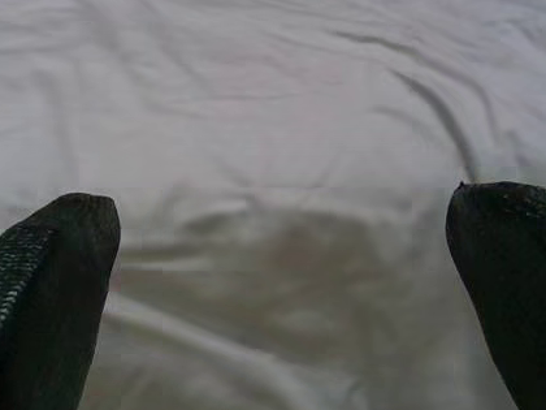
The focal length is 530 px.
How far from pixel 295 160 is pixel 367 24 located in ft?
0.665

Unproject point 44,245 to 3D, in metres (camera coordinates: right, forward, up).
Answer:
(-0.032, 0.072, -0.006)

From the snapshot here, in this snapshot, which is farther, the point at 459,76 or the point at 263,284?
the point at 459,76

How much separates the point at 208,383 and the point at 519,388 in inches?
9.27

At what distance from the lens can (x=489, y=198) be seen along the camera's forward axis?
8.9cm

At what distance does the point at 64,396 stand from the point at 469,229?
71 mm

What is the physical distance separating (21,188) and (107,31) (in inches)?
8.03

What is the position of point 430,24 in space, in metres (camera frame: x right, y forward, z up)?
(0.133, 0.438, 0.153)

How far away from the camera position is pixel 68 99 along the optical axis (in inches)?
13.39

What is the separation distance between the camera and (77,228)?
3.19 inches

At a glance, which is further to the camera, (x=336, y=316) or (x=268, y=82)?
(x=268, y=82)

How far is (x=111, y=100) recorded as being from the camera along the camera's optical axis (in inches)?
13.37

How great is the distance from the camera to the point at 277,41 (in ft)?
1.362

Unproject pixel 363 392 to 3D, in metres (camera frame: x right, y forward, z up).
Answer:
(0.053, 0.320, -0.110)

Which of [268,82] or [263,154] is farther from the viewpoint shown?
[268,82]

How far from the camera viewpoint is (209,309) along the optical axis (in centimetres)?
29.3

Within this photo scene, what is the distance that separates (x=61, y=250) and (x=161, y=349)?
0.743ft

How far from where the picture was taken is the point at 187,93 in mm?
349

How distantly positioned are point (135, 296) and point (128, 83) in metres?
0.155

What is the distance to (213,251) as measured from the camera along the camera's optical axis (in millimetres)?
287

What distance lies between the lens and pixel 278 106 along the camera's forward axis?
13.32 inches
